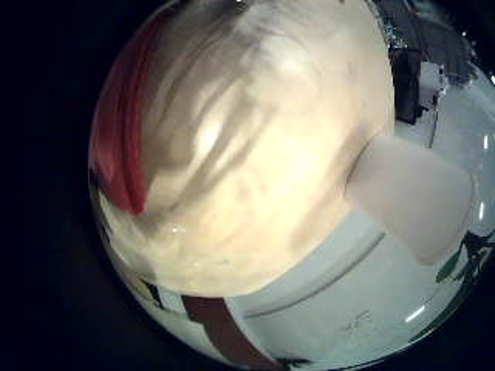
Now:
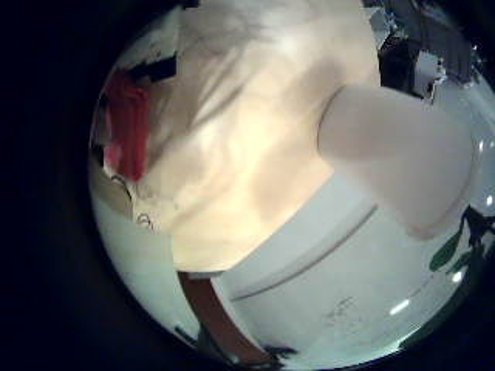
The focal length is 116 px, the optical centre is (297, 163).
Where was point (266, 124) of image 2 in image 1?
[309, 195]
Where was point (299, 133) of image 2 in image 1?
[332, 192]
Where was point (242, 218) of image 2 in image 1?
[278, 258]
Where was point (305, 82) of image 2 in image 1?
[340, 153]
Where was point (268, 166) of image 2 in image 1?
[306, 220]
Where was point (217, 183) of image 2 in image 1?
[265, 241]
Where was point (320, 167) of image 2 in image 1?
[344, 207]
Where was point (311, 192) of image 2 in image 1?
[334, 226]
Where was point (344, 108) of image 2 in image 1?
[370, 170]
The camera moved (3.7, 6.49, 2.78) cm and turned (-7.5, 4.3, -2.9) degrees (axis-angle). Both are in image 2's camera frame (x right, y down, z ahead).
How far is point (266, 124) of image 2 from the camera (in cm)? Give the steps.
In image 1: (309, 195)
Lens distortion: small
Corrected for the turn = (309, 195) rotated by (7.5, -4.3, 2.9) degrees = (299, 179)
Parallax in y = 179 − 124 = 55 px
Pixels from centre = 179 − 163 = 16 px
Depth = (focal length × move down − pixels from centre × move ahead) ÷ parallax = (116 × 6.49 − 16 × 2.78) ÷ 55 = (752.84 − 44.48) ÷ 55 = 708.36 ÷ 55 = 12.9 cm
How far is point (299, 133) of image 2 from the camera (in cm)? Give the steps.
In image 1: (332, 192)
Lens distortion: small
Corrected for the turn = (332, 192) rotated by (7.5, -4.3, 2.9) degrees = (321, 177)
Parallax in y = 177 − 133 = 44 px
Pixels from centre = 177 − 163 = 14 px
Depth = (focal length × move down − pixels from centre × move ahead) ÷ parallax = (116 × 6.49 − 14 × 2.78) ÷ 44 = (752.84 − 38.92) ÷ 44 = 713.92 ÷ 44 = 16.2 cm
